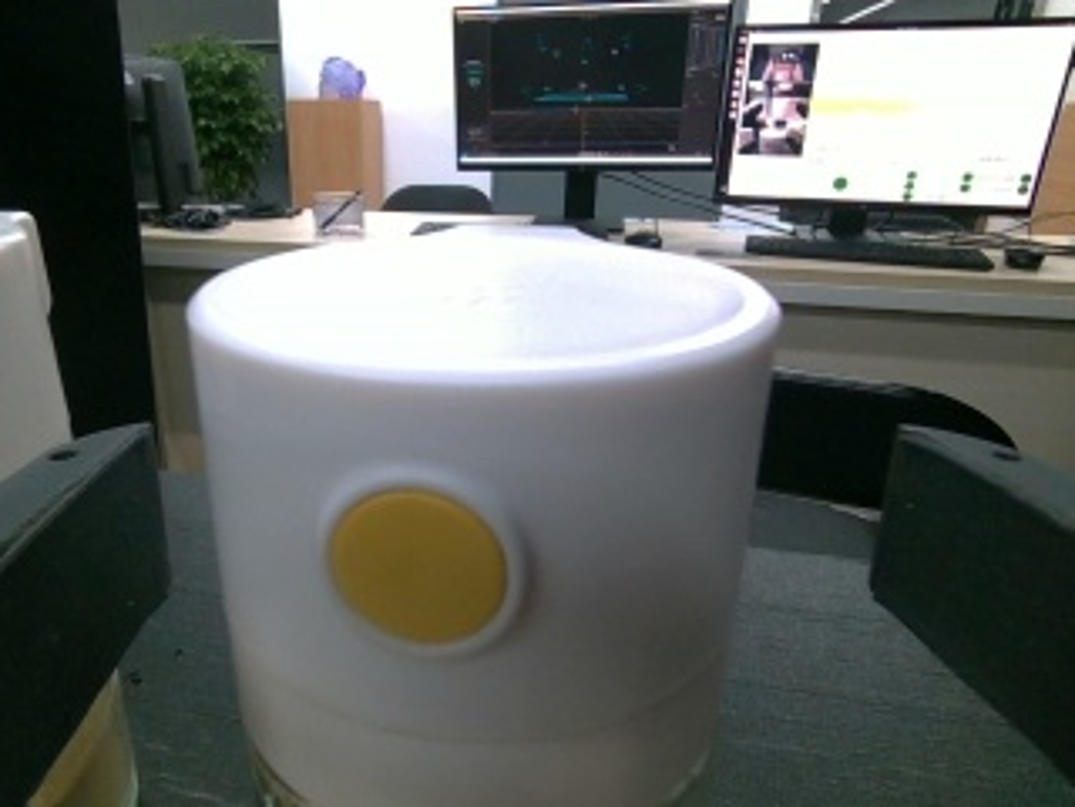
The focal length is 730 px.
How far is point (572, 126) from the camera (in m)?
1.647
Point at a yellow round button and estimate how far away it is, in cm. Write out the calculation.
Location: (414, 549)
Edges: (334, 568), (505, 568)
Apparent size = 505 - 334 = 171 px
Actual size ≈ 1.4 cm
Depth = focal length × actual size / apparent size = 730 × 1.4 / 171 = 6.0 cm
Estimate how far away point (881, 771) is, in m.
0.171
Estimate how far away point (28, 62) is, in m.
1.229
